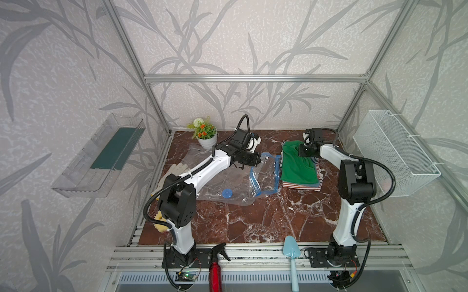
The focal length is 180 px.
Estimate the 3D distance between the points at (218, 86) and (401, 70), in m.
0.87
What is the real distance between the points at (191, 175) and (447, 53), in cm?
93.1
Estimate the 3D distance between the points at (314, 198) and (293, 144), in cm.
32.4
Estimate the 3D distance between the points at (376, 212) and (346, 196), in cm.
54.3
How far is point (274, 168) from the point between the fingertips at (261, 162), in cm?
13.6
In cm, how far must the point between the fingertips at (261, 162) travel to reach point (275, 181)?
16.8
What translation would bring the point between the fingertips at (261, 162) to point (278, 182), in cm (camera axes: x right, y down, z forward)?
10.0, 10.9, 8.3
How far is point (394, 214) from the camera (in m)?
0.82
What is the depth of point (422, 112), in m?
0.69
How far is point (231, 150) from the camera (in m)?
0.63
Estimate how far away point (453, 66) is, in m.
0.59
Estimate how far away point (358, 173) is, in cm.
60.3
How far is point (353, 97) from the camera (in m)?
1.07
